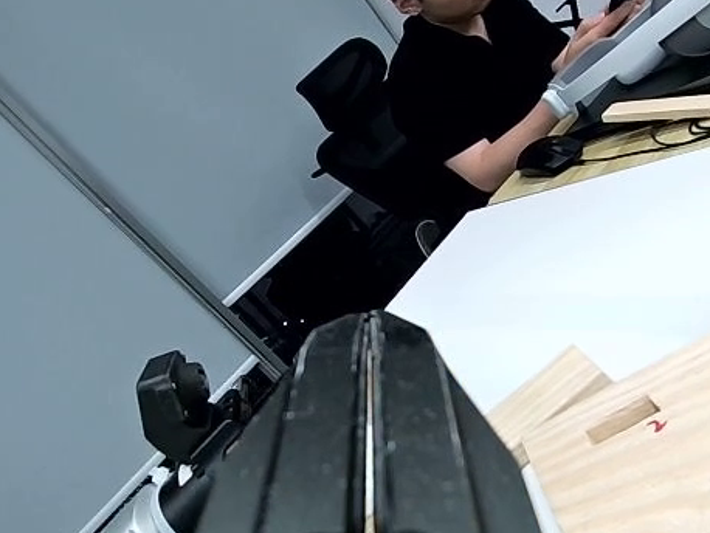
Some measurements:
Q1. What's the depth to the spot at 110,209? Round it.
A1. 50 inches

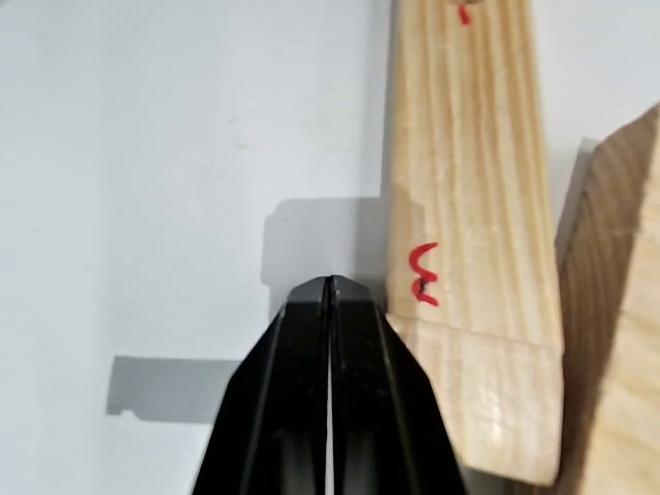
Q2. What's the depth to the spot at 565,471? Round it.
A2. 3 inches

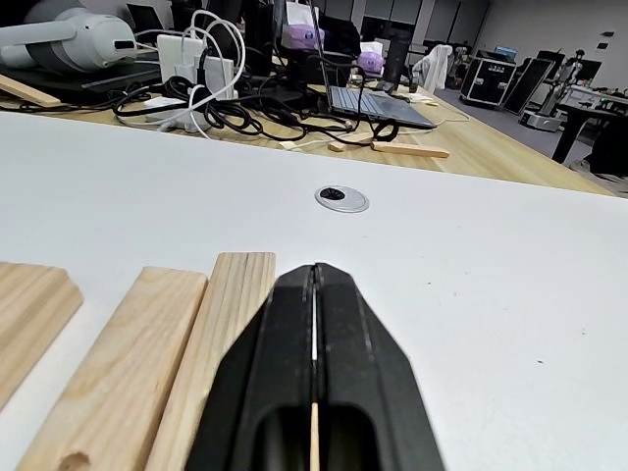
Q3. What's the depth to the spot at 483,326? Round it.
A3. 7 inches

